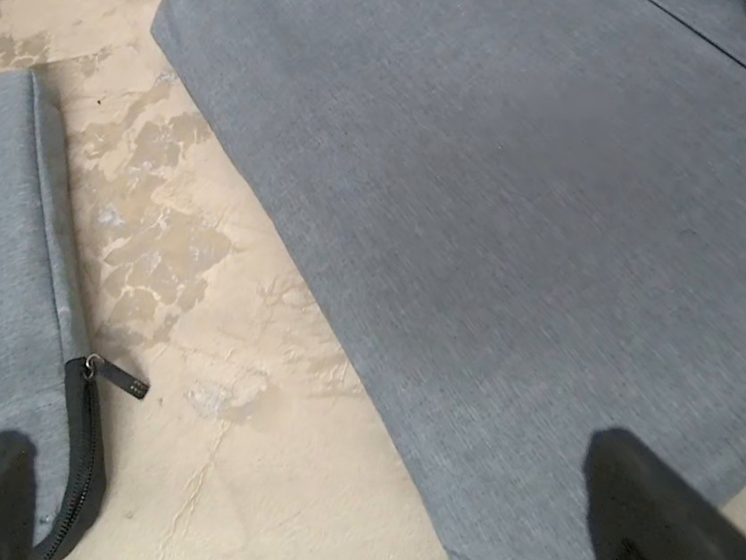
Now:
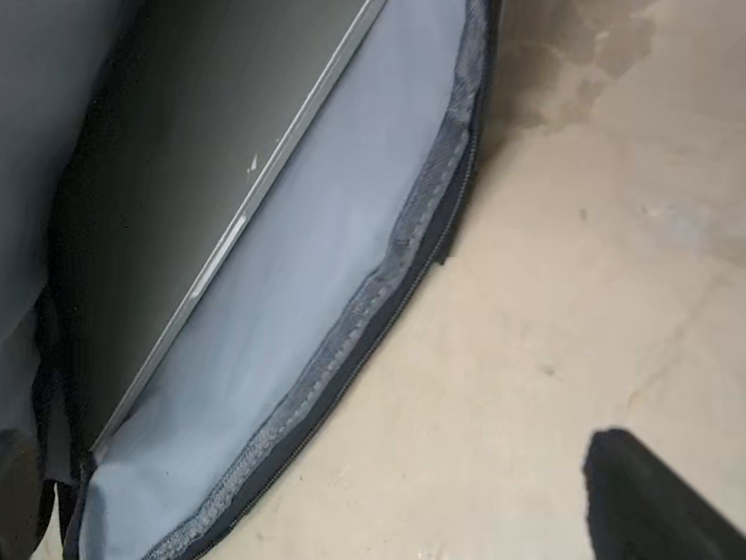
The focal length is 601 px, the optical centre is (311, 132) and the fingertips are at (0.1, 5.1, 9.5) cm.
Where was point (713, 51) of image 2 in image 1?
[231, 299]
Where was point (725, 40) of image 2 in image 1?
[236, 294]
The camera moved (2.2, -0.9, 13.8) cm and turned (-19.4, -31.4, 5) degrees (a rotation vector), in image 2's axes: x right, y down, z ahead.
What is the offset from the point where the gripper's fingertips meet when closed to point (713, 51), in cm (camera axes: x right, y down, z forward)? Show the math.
Same point in image 1: (231, 299)
Lens distortion: small
Without the rotation = (231, 299) rotated by (19.4, 31.4, -5) degrees = (583, 83)
Disparity in x = 583 - 713 = -130 px
Pixels from centre = 583 - 311 = 272 px
Depth = (focal length · move right - pixels from centre · move ahead) / disparity = (601 · 2.2 - 272 · 13.8) / (-130) = (1322.2 - 3753.6) / (-130) = -2431.4 / (-130) = 18.7 cm
Right of the camera = (x - centre x) · depth / focal length = (713 - 311) · 18.7 / 601 = 12.5 cm
Down from the camera = (y - centre y) · depth / focal length = (51 - 132) · 18.7 / 601 = -2.5 cm
From the fingertips = (right, down, depth) - fingertips = (12.5, -2.5, 18.7) - (0.1, 5.1, 9.5) = (12.4, -7.6, 9.2) cm
If I closed now, would that point be between the fingertips? no
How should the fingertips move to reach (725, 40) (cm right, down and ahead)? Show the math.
Same point in image 1: (236, 294)
Lens distortion: small
Without the rotation = (236, 294) rotated by (19.4, 31.4, -5) degrees = (588, 77)
Disparity in x = 588 - 725 = -137 px
Pixels from centre = 588 - 311 = 277 px
Depth = (focal length · move right - pixels from centre · move ahead) / disparity = (601 · 2.2 - 277 · 13.8) / (-137) = (1322.2 - 3822.6) / (-137) = -2500.4 / (-137) = 18.3 cm
Right of the camera ≈ 12.7 cm
Down from the camera ≈ -2.6 cm
From the fingertips = (right, down, depth) - fingertips = (12.7, -2.6, 18.3) - (0.1, 5.1, 9.5) = (12.6, -7.7, 8.8) cm
If I closed now, would that point be between the fingertips? no
